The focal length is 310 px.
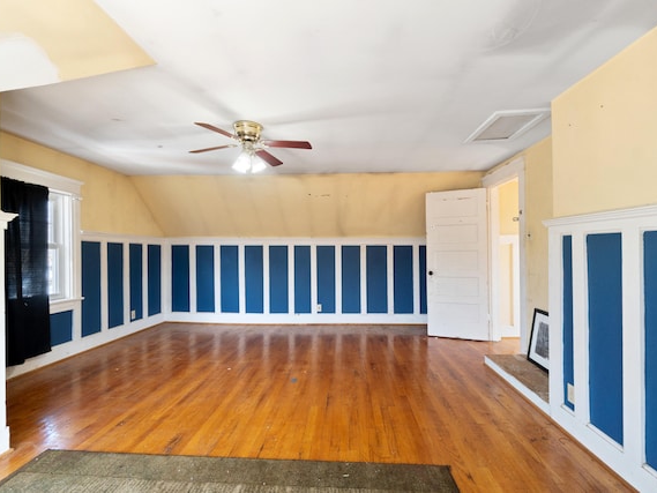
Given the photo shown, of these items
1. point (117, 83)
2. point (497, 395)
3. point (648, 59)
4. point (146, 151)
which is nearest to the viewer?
point (648, 59)

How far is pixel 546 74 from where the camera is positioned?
1.90 metres

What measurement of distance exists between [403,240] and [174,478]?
171 inches

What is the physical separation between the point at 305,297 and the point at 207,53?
4.15m

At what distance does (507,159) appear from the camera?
3732mm

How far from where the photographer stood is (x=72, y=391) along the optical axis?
288cm

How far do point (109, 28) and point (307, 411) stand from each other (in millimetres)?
2689

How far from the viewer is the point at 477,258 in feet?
13.8

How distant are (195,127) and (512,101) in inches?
102

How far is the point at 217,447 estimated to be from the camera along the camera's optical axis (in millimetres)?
2037

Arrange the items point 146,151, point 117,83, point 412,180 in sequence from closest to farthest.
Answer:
point 117,83 < point 146,151 < point 412,180

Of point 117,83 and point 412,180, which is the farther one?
point 412,180

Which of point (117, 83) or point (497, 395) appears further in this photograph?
point (497, 395)

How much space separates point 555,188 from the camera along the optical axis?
2185mm

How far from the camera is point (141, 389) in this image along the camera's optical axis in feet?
9.54

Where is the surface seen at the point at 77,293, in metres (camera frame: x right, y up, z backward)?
(-3.04, -0.58, -3.88)

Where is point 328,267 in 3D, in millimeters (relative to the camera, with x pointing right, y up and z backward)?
(9, -361, -5393)

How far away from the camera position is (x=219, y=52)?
5.65ft

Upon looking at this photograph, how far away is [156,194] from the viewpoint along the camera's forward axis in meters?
4.86

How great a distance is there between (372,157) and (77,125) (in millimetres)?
2844

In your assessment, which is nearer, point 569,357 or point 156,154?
point 569,357

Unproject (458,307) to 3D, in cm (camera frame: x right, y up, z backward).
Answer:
(185, -87, -434)

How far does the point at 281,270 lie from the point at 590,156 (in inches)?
175
